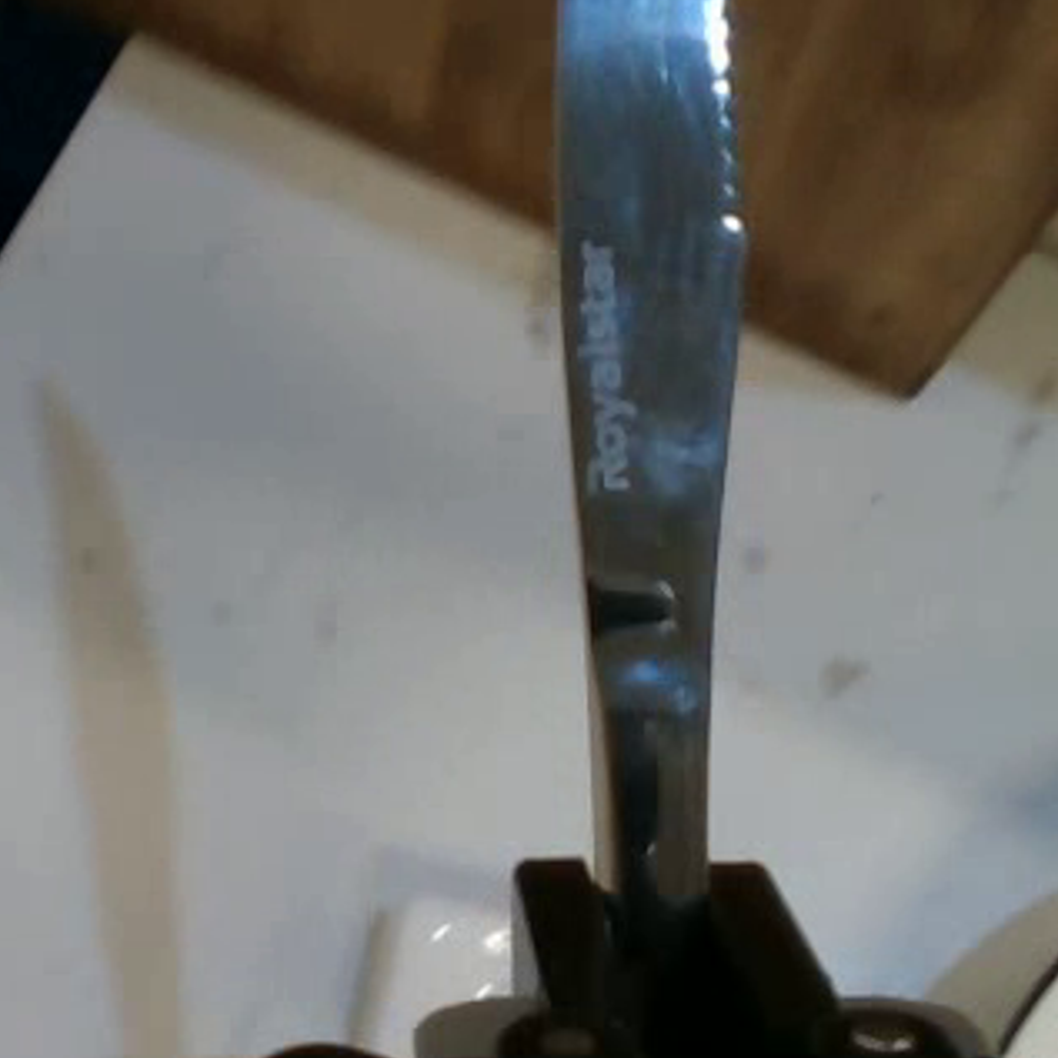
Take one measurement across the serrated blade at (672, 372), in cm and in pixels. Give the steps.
Real size ≈ 1.3 cm
Edge pixels: (569, 372), (732, 372)
Size in pixels = 732 - 569 = 163 px
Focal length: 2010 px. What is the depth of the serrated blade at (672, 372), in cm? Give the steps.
Depth = focal length × real size / size in pixels = 2010 × 1.3 / 163 = 16.0 cm
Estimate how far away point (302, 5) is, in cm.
37.8
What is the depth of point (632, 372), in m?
0.166
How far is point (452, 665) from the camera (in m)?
0.381
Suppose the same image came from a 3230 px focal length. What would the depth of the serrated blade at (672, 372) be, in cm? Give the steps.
Depth = focal length × real size / size in pixels = 3230 × 1.3 / 163 = 25.8 cm
